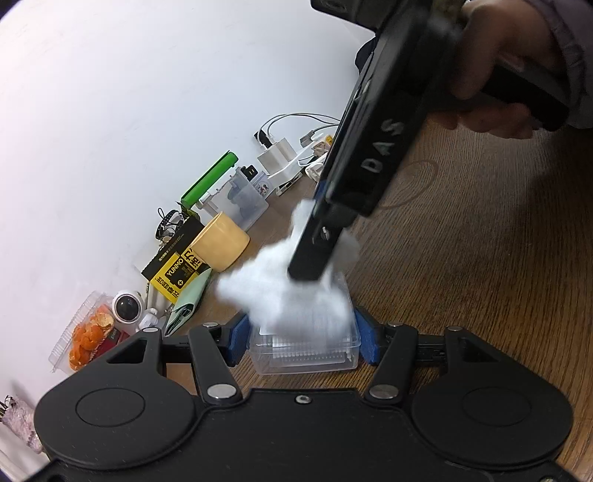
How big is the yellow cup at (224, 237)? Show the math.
True size ≈ 9.2 cm
Edges: (204, 261), (236, 224)
Size in the image = √((236 − 204)² + (261 − 224)²) = 49 px
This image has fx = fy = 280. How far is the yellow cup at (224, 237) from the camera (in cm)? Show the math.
Distance from the camera = focal length × true size / size in the image = 280 × 9.2 / 49 = 52.6 cm
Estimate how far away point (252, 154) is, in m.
0.797
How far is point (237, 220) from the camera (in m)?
0.596
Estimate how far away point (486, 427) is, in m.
0.039
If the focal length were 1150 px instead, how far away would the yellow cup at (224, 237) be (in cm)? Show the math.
Distance from the camera = focal length × true size / size in the image = 1150 × 9.2 / 49 = 215.9 cm
